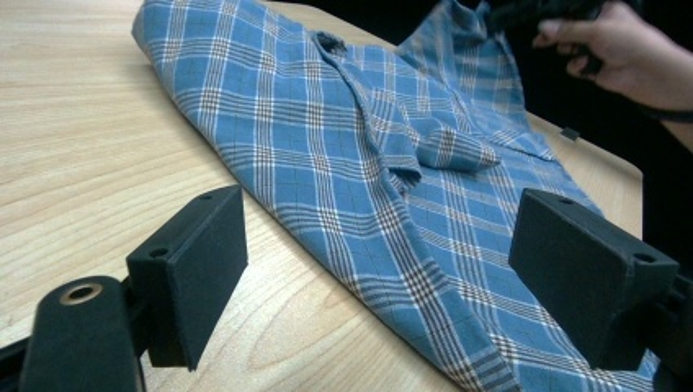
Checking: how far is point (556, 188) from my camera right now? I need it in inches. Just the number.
12.0
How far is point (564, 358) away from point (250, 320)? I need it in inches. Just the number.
5.4
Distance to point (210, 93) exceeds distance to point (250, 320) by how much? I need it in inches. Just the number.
3.0
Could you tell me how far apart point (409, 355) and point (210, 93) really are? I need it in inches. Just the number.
7.0
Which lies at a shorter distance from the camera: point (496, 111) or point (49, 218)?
point (49, 218)
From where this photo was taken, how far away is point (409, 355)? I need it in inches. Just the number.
5.6
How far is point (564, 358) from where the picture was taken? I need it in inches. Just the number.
6.1
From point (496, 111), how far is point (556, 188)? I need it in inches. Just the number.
6.3
